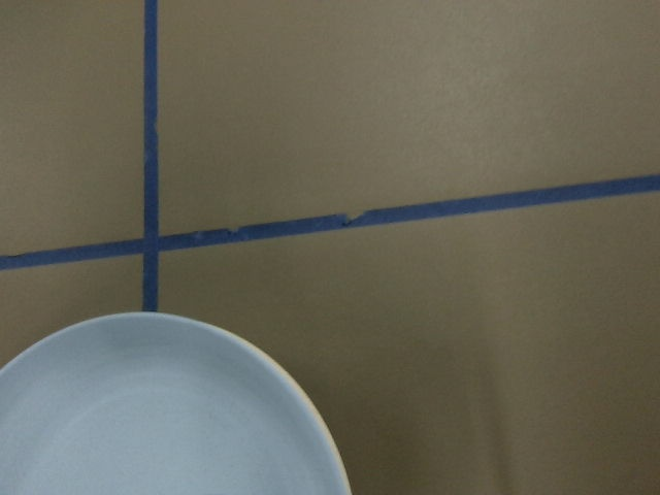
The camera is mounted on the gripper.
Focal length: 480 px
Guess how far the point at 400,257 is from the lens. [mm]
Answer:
It's about 289 mm away.
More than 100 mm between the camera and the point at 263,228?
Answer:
Yes.
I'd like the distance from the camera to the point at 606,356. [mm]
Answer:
It's 263 mm away.
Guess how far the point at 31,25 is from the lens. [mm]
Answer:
About 367 mm.
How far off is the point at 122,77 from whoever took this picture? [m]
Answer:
I'd estimate 0.345 m.
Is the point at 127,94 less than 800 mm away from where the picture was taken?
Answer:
Yes.
